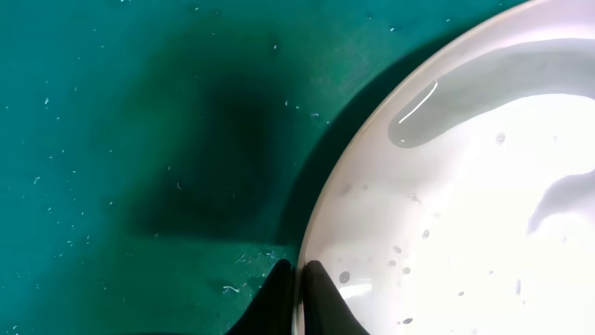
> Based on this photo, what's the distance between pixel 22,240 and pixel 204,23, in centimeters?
9 centimeters
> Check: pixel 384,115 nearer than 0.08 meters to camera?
Nope
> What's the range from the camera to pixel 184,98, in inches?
4 inches
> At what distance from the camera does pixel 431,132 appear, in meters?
0.10 meters
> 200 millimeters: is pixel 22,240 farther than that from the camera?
Nope
